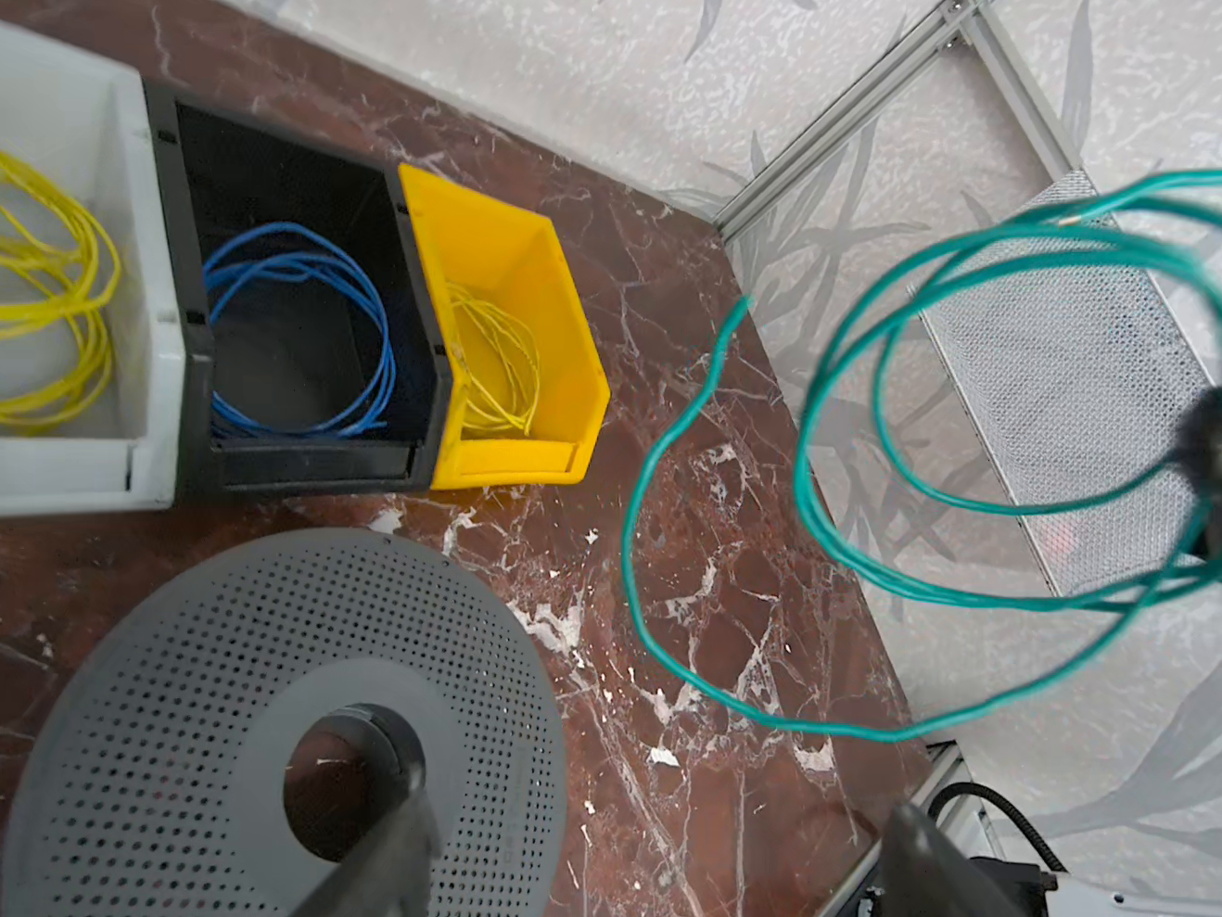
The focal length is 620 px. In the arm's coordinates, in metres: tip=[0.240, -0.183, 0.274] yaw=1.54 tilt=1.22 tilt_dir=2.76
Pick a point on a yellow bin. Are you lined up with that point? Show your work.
Yellow bin: at (488, 248)
Where the gripper would land if it went straight down: (252, 911)
Gap right in the picture ≈ 0.033 m
Gap up in the picture ≈ 0.385 m
Picture right, in the arm's axes = (cos(yaw), sin(yaw)) = (cos(1.54), sin(1.54)) = (0.031, 1.000)
Picture up, in the arm's axes = (-sin(yaw), cos(yaw)) = (-1.000, 0.031)
Move = gap right × picture right + gap up × picture up = 0.033 × (0.031, 1.000) + 0.385 × (-1.000, 0.031) = (-0.384, 0.045) m
New position = tip + move = (0.240, -0.183) + (-0.384, 0.045) = (-0.144, -0.138) m
Distance to move = √((-0.384)² + 0.045²) = 0.387 m
Lined up (within 0.02 m)? 0.387 ≥ 0.02, so no
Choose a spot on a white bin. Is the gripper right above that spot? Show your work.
White bin: at (105, 464)
Where the gripper would land if it went straight down: (252, 911)
Gap right in the picture ≈ -0.095 m
Gap up in the picture ≈ 0.141 m
Picture right, in the arm's axes = (cos(yaw), sin(yaw)) = (cos(1.54), sin(1.54)) = (0.031, 1.000)
Picture up, in the arm's axes = (-sin(yaw), cos(yaw)) = (-1.000, 0.031)
Move = gap right × picture right + gap up × picture up = -0.095 × (0.031, 1.000) + 0.141 × (-1.000, 0.031) = (-0.144, -0.091) m
New position = tip + move = (0.240, -0.183) + (-0.144, -0.091) = (0.096, -0.274) m
Distance to move = √((-0.144)² + (-0.091)²) = 0.170 m
Lined up (within 0.02 m)? 0.170 ≥ 0.02, so no
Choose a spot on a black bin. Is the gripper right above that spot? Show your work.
Black bin: at (290, 352)
Where the gripper would land if it went straight down: (252, 911)
Gap right in the picture ≈ -0.050 m, after correcting for the viewing angle (in raw pixels, the point is right of the landing spot)
Gap up in the picture ≈ 0.260 m
Picture right, in the arm's axes = (cos(yaw), sin(yaw)) = (cos(1.54), sin(1.54)) = (0.031, 1.000)
Picture up, in the arm's axes = (-sin(yaw), cos(yaw)) = (-1.000, 0.031)
Move = gap right × picture right + gap up × picture up = -0.050 × (0.031, 1.000) + 0.260 × (-1.000, 0.031) = (-0.262, -0.042) m
New position = tip + move = (0.240, -0.183) + (-0.262, -0.042) = (-0.022, -0.225) m
Distance to move = √((-0.262)² + (-0.042)²) = 0.265 m
Lined up (within 0.02 m)? 0.265 ≥ 0.02, so no
